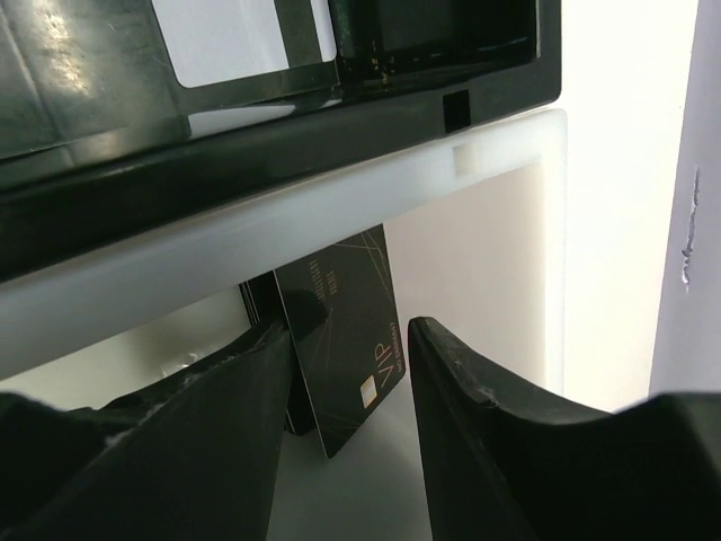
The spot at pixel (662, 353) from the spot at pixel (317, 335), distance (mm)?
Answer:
about 389 millimeters
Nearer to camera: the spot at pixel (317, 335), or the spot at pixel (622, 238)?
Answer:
the spot at pixel (317, 335)
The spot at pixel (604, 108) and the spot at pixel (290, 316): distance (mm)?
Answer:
about 223 millimeters
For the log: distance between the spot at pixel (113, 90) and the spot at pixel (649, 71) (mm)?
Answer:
about 293 millimeters
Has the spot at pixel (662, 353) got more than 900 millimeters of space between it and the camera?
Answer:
no
